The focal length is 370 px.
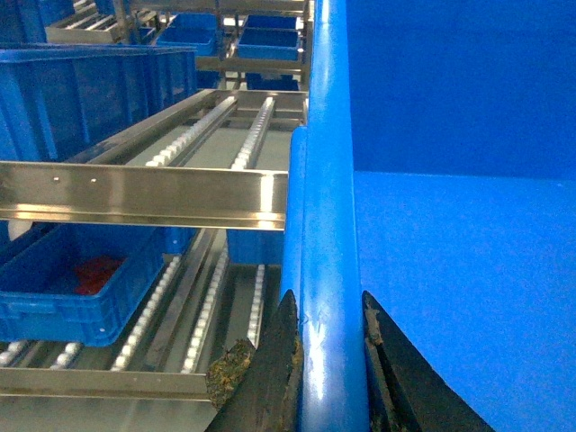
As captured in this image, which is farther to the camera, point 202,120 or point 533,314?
point 202,120

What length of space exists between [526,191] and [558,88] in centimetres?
8.6

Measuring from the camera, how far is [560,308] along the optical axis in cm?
25.3

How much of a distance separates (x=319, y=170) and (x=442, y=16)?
16.8 centimetres

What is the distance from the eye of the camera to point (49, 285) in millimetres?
1107

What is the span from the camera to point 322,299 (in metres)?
0.089

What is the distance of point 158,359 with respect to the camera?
37.55 inches

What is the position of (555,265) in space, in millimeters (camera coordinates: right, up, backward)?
(194, -31, -271)

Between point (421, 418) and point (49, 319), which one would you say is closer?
point (421, 418)

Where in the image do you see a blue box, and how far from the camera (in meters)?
(91, 94), 0.663 meters

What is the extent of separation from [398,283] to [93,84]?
673 mm

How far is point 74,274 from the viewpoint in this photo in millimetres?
1155

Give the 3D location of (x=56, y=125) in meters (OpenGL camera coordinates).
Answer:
(-0.384, 0.159, -0.573)

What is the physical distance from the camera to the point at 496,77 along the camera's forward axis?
0.240 metres

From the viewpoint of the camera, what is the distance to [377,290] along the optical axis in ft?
0.835

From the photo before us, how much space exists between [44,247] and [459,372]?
121.3cm

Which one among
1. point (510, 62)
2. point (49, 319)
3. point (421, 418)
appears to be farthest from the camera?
point (49, 319)

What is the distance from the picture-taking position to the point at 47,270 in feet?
3.602
